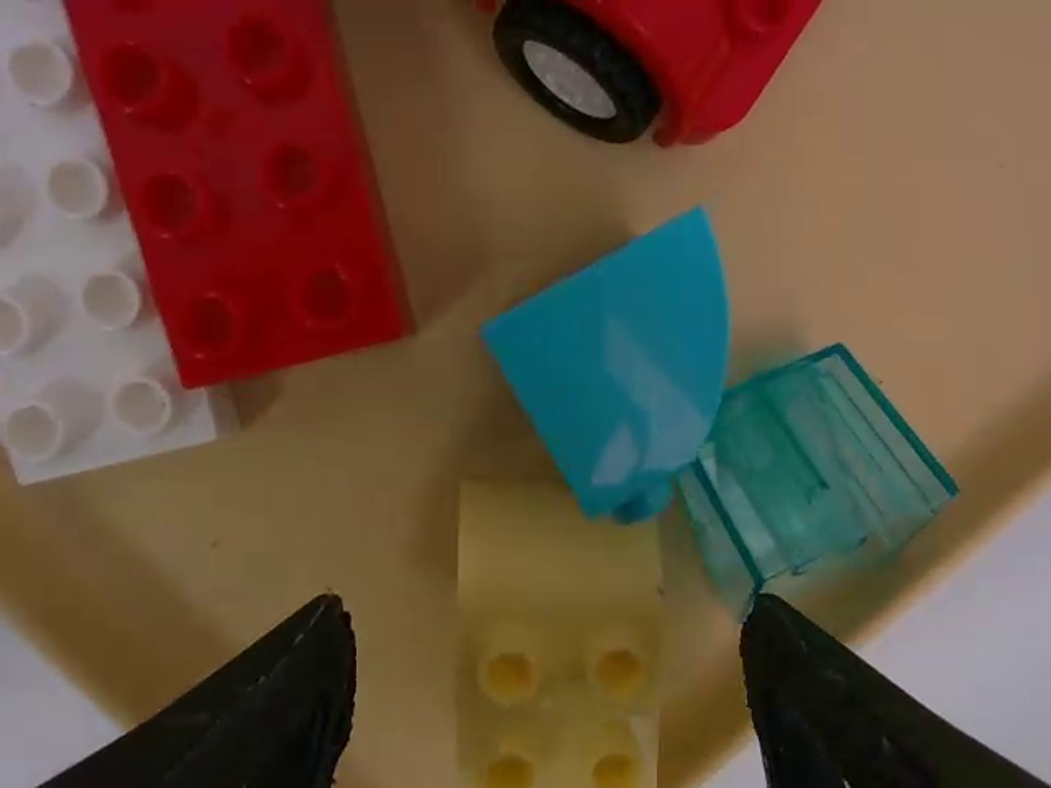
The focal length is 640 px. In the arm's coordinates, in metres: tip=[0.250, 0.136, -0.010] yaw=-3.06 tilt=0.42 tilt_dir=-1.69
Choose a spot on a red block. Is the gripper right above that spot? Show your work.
Red block: pixel (224, 97)
Where the gripper would land: (542, 632)
Offset right in the picture ≈ -0.042 m
Offset up in the picture ≈ 0.076 m
Picture right, in the arm's axes = (cos(yaw), sin(yaw)) = (cos(-3.06), sin(-3.06)) = (-0.997, -0.082)
Picture up, in the arm's axes = (-sin(yaw), cos(yaw)) = (0.082, -0.997)
Move = offset right * picture right + offset up * picture up = -0.042 * (-0.997, -0.082) + 0.076 * (0.082, -0.997) = (0.048, -0.072) m
New position = tip + move = (0.250, 0.136) + (0.048, -0.072) = (0.298, 0.064) m
Distance to move = sqrt(0.048^2 + (-0.072)^2) = 0.087 m
Lined up (within 0.02 m)? 0.087 >= 0.02, so no
